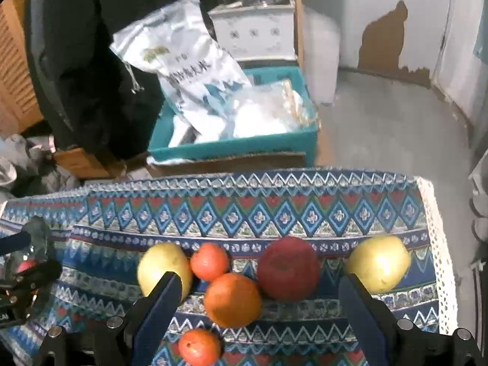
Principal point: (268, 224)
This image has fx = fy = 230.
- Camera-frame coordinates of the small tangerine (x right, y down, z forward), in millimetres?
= -63, 140, 207
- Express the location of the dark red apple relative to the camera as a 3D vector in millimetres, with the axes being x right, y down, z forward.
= 29, 54, 227
